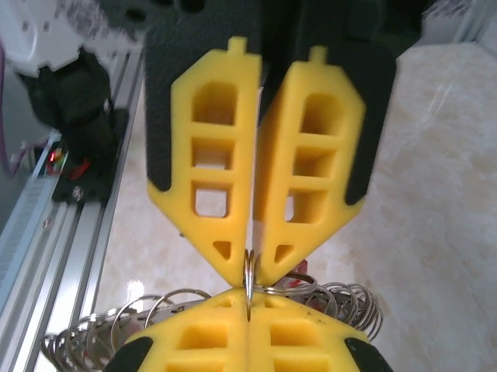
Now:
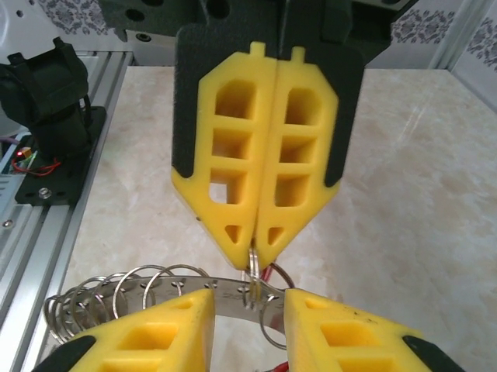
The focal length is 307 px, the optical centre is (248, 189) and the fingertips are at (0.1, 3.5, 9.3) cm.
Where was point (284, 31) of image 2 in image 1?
[301, 28]
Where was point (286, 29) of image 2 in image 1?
[305, 25]
